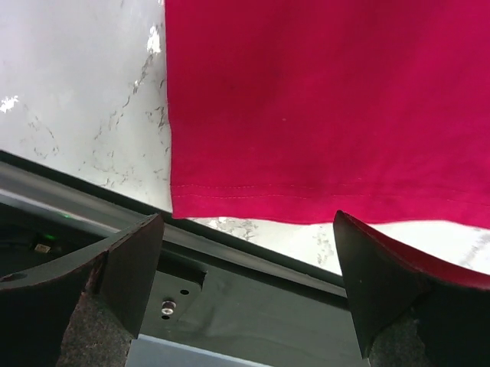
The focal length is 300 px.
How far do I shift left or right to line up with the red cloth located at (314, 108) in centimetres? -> It comes to 3 cm to the right.
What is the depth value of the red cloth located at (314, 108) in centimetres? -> It's 13 cm away.
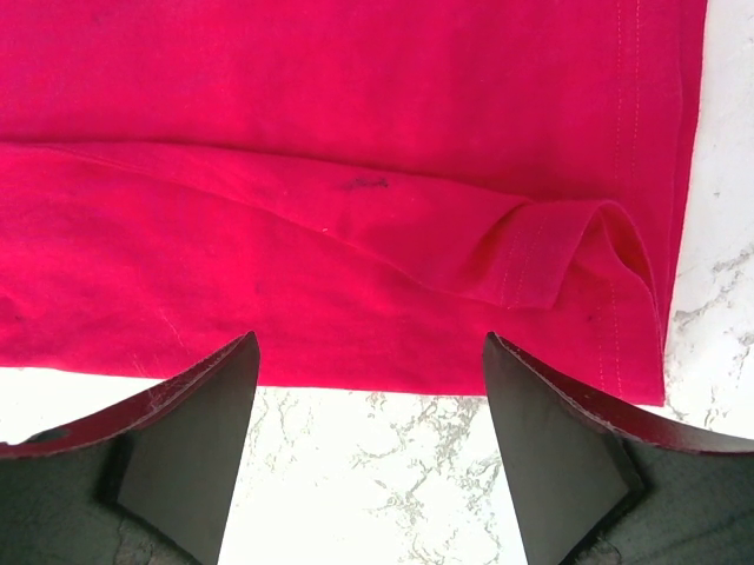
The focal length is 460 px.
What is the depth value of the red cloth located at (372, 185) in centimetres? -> It's 20 cm away.
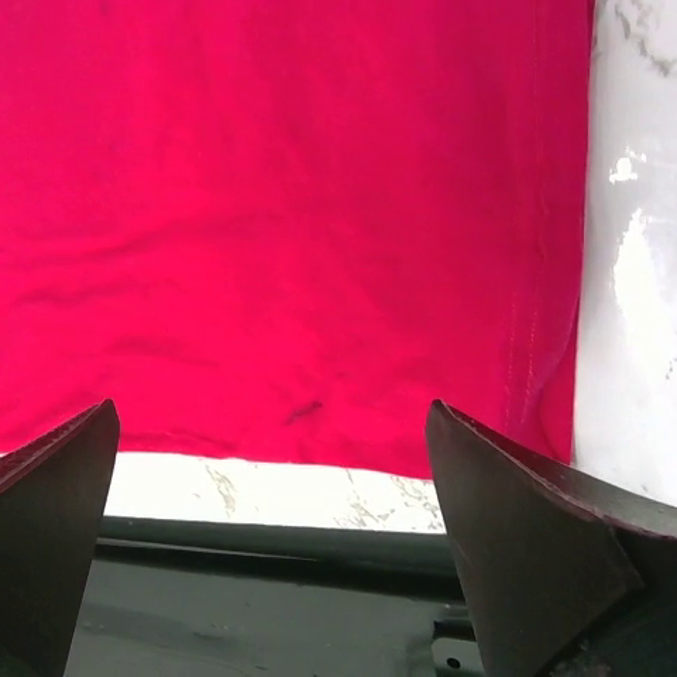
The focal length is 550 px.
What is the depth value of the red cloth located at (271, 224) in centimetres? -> It's 24 cm away.
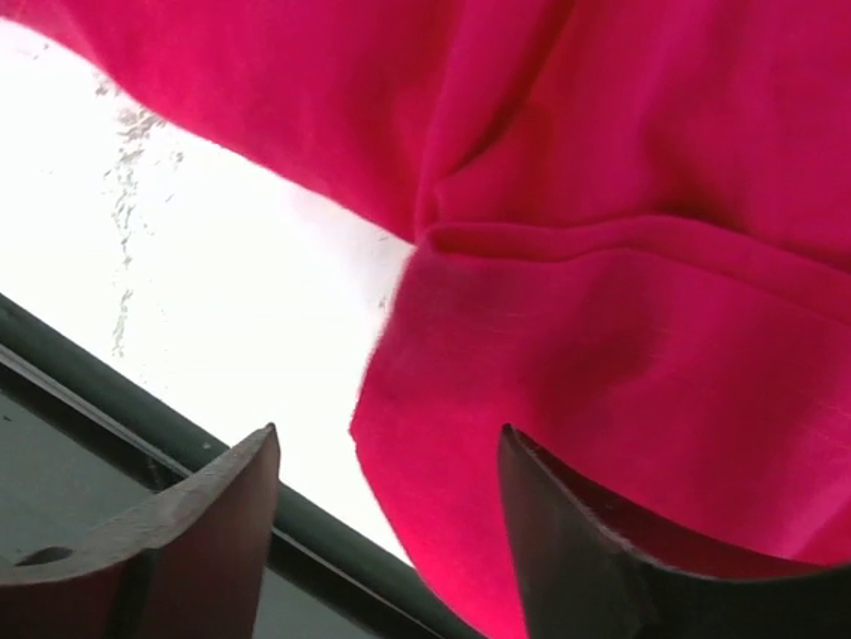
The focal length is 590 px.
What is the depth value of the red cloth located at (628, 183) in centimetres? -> It's 14 cm away.
